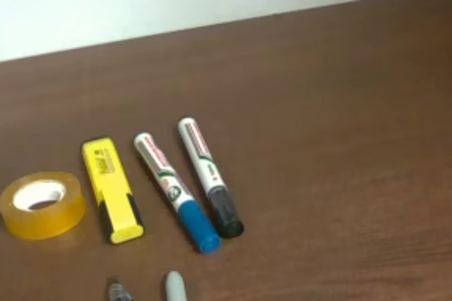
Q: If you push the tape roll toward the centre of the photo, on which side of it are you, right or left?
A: left
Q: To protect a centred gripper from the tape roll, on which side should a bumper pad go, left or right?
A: left
